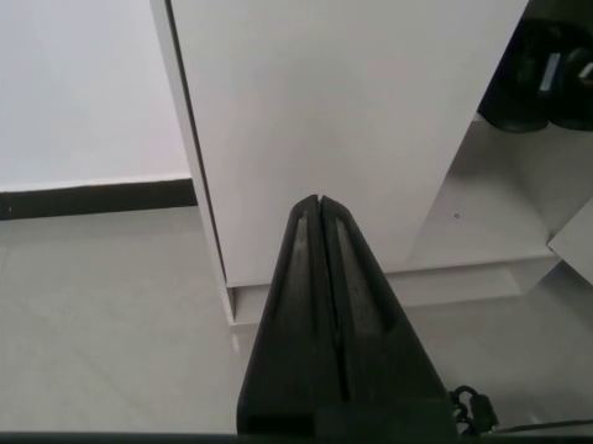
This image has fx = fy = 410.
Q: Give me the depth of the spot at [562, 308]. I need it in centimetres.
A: 66.6
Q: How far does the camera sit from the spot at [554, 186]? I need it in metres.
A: 0.569
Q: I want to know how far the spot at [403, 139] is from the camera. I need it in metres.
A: 0.356
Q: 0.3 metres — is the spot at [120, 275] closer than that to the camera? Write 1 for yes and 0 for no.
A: 0
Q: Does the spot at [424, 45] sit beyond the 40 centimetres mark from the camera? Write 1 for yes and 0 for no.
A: 0
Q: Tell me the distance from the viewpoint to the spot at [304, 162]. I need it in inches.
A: 14.1
